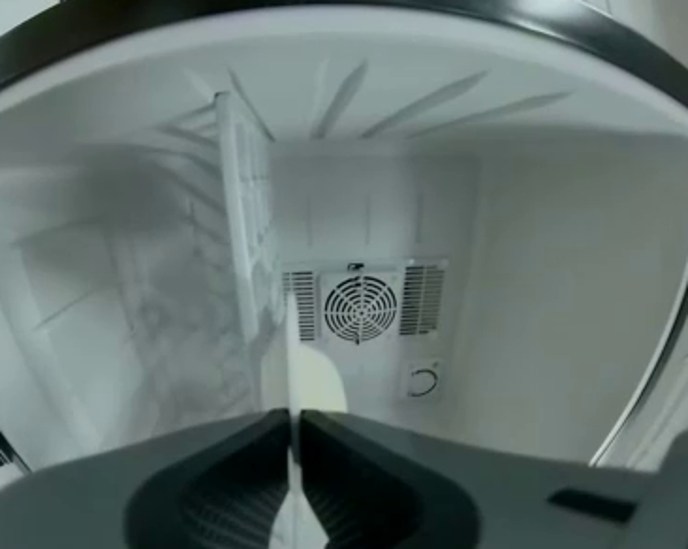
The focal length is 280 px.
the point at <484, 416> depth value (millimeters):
294
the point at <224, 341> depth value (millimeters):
308
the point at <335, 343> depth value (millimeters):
327
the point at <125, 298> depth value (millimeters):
235
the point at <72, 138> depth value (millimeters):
102
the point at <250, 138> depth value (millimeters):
134
